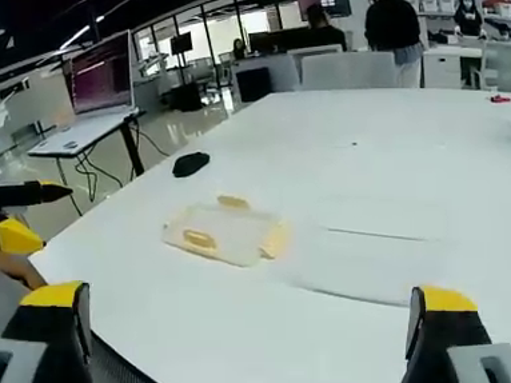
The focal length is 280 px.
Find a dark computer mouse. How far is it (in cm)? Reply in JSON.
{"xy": [191, 163], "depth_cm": 66.9}
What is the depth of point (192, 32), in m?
5.41
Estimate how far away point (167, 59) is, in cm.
536.3
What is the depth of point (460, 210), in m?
0.33
